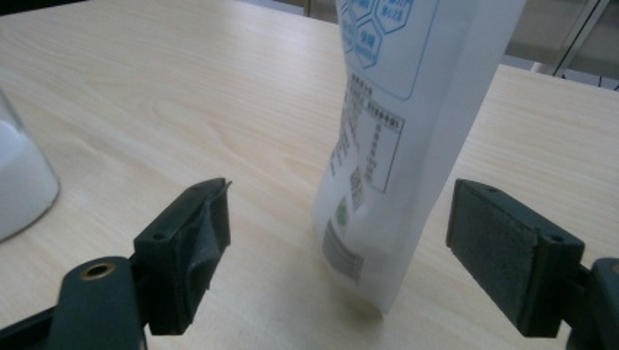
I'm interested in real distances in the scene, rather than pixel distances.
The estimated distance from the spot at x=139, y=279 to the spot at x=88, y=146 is 0.23 m.
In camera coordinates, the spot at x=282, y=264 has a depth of 0.18 m.
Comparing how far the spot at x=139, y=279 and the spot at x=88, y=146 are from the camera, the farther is the spot at x=88, y=146.
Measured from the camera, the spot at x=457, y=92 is 0.09 m away.
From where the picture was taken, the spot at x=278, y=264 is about 0.18 m away.
